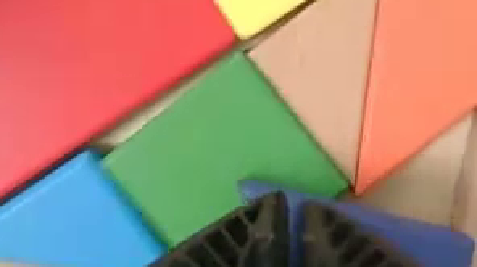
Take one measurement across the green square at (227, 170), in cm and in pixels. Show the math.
Real size ≈ 3.7 cm
Edges: (153, 231), (294, 116)
Apparent size = sqrt((294 - 153)^2 + (231 - 116)^2) = 182 px
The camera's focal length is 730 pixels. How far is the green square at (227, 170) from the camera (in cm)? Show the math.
Distance = focal length * real size / apparent size = 730 * 3.7 / 182 = 14.8 cm
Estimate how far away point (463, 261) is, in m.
0.131
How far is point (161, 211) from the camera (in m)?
0.147
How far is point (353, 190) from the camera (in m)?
0.151
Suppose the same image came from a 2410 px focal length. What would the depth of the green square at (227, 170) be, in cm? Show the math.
Distance = focal length * real size / apparent size = 2410 * 3.7 / 182 = 49.0 cm
